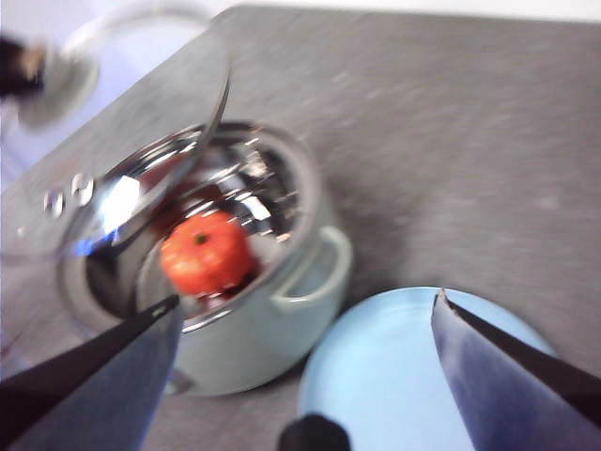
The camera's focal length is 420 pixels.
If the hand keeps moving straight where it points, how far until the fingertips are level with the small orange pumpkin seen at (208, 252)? 21.5 cm
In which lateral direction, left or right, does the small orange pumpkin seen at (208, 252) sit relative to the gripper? Left
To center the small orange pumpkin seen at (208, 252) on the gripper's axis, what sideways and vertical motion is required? Left by 8.5 cm and down by 8.1 cm
